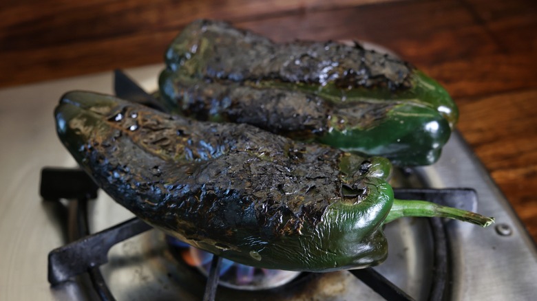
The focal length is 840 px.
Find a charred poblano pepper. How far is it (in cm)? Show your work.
Pixel: (237, 187)
Edge pixels: (58, 132), (489, 222)
Span in the image = sqrt((489 - 58)^2 + (222 - 132)^2) = 440 px
Real span ≈ 15.3 cm
Distance = focal length * real span / span in the image = 840 * 15.3 / 440 = 29.2 cm
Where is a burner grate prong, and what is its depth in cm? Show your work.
Pixel: (89, 251)
Edge pixels: (48, 274), (143, 222)
Span in the image = sqrt((143 - 48)^2 + (274 - 222)^2) = 108 px
Real span ≈ 4.1 cm
Distance = focal length * real span / span in the image = 840 * 4.1 / 108 = 31.9 cm
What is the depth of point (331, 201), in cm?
27.8
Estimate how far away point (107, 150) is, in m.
0.31
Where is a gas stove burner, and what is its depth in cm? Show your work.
Pixel: (230, 269)
Edge pixels: (171, 251), (292, 280)
Span in the image = sqrt((292 - 171)^2 + (280 - 251)^2) = 124 px
Real span ≈ 4.8 cm
Distance = focal length * real span / span in the image = 840 * 4.8 / 124 = 32.5 cm
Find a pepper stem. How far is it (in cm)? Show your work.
Pixel: (434, 212)
Edge pixels: (392, 207), (493, 219)
Span in the image = sqrt((493 - 392)^2 + (219 - 207)^2) = 102 px
Real span ≈ 3.5 cm
Distance = focal length * real span / span in the image = 840 * 3.5 / 102 = 28.8 cm
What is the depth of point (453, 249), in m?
0.33
